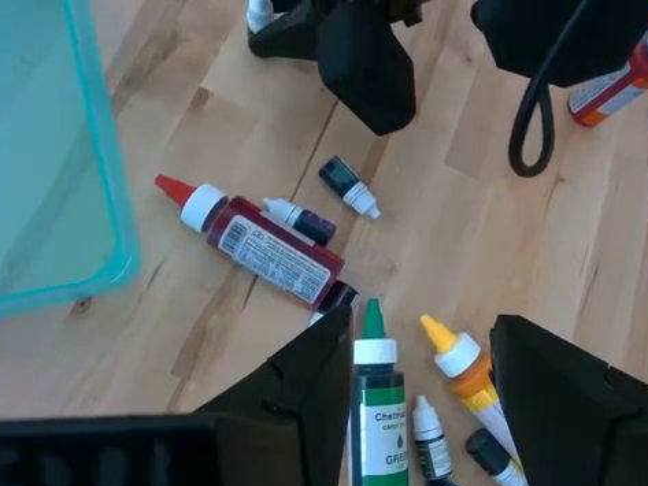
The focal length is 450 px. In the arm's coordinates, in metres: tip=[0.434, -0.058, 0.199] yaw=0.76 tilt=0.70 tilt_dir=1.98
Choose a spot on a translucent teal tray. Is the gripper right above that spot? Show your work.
Translucent teal tray: at (41, 237)
Going straight down, the gripper lands at: (323, 365)
Error right in the picture ≈ -0.167 m
Error up in the picture ≈ 0.069 m
Picture right, in the arm's axes = (cos(yaw), sin(yaw)) = (cos(0.76), sin(0.76)) = (0.725, 0.689)
Picture up, in the arm's axes = (-sin(yaw), cos(yaw)) = (-0.689, 0.725)
Move = error right × picture right + error up × picture up = -0.167 × (0.725, 0.689) + 0.069 × (-0.689, 0.725) = (-0.169, -0.065) m
Target = tip + move = (0.434, -0.058) + (-0.169, -0.065) = (0.265, -0.123) m
Length of the move = √((-0.169)² + (-0.065)²) = 0.181 m
Lined up (within 0.02 m)? 0.181 ≥ 0.02, so no
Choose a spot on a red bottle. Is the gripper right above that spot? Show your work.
Red bottle: at (263, 245)
Going straight down, the gripper lands at: (323, 365)
Error right in the picture ≈ -0.042 m
Error up in the picture ≈ 0.063 m
Picture right, in the arm's axes = (cos(yaw), sin(yaw)) = (cos(0.76), sin(0.76)) = (0.725, 0.689)
Picture up, in the arm's axes = (-sin(yaw), cos(yaw)) = (-0.689, 0.725)
Move = error right × picture right + error up × picture up = -0.042 × (0.725, 0.689) + 0.063 × (-0.689, 0.725) = (-0.074, 0.017) m
Target = tip + move = (0.434, -0.058) + (-0.074, 0.017) = (0.360, -0.041) m
Length of the move = √((-0.074)² + 0.017²) = 0.076 m
Lined up (within 0.02 m)? 0.076 ≥ 0.02, so no
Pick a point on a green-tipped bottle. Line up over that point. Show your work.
Green-tipped bottle: at (378, 423)
Going straight down, the gripper lands at: (323, 365)
Error right in the picture ≈ 0.027 m
Error up in the picture ≈ -0.033 m
Picture right, in the arm's axes = (cos(yaw), sin(yaw)) = (cos(0.76), sin(0.76)) = (0.725, 0.689)
Picture up, in the arm's axes = (-sin(yaw), cos(yaw)) = (-0.689, 0.725)
Move = error right × picture right + error up × picture up = 0.027 × (0.725, 0.689) + (-0.033) × (-0.689, 0.725) = (0.042, -0.005) m
Target = tip + move = (0.434, -0.058) + (0.042, -0.005) = (0.476, -0.063) m
Length of the move = √(0.042² + (-0.005)²) = 0.042 m
Lined up before the move (within 0.02 m)? 0.042 ≥ 0.02, so no
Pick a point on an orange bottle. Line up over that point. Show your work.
Orange bottle: at (460, 357)
Going straight down, the gripper lands at: (323, 365)
Error right in the picture ≈ 0.080 m
Error up in the picture ≈ 0.004 m
Picture right, in the arm's axes = (cos(yaw), sin(yaw)) = (cos(0.76), sin(0.76)) = (0.725, 0.689)
Picture up, in the arm's axes = (-sin(yaw), cos(yaw)) = (-0.689, 0.725)
Move = error right × picture right + error up × picture up = 0.080 × (0.725, 0.689) + 0.004 × (-0.689, 0.725) = (0.055, 0.058) m
Target = tip + move = (0.434, -0.058) + (0.055, 0.058) = (0.489, 0.000) m
Length of the move = √(0.055² + 0.058²) = 0.080 m
Lined up before the move (within 0.02 m)? 0.080 ≥ 0.02, so no
